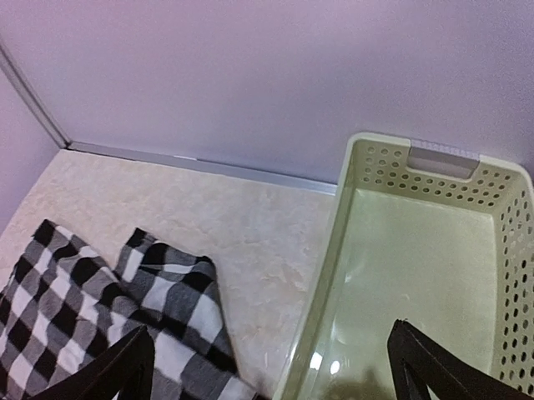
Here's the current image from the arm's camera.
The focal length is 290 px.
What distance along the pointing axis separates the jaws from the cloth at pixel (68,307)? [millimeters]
146
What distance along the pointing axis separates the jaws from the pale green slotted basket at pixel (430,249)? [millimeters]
165
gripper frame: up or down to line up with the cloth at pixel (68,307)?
down
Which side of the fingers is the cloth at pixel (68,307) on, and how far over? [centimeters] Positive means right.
-27
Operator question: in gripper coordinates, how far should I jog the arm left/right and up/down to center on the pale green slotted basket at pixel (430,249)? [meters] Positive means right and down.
(0.18, 0.08)
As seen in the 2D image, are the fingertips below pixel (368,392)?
no
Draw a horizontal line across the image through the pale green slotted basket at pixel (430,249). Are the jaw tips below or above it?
below
